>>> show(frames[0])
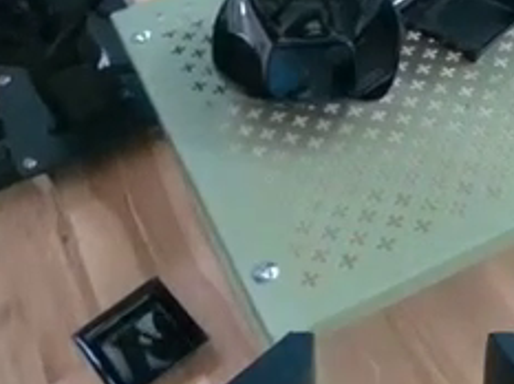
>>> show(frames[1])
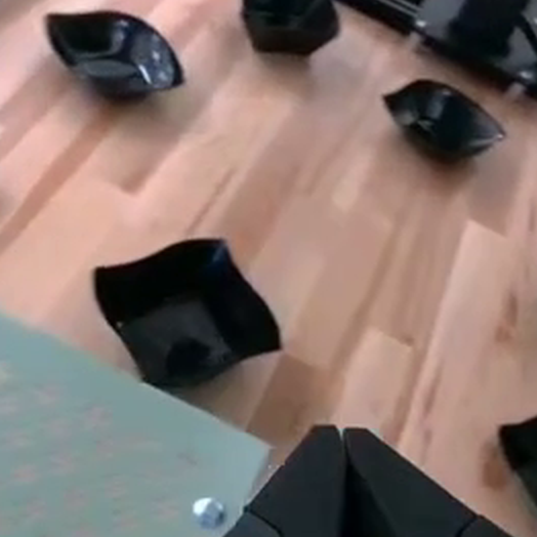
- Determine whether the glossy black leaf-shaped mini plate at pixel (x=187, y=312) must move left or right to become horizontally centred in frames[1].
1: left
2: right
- 2
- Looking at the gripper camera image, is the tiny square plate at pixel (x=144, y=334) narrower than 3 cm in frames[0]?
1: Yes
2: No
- 2
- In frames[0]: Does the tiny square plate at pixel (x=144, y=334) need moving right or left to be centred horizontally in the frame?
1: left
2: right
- 2
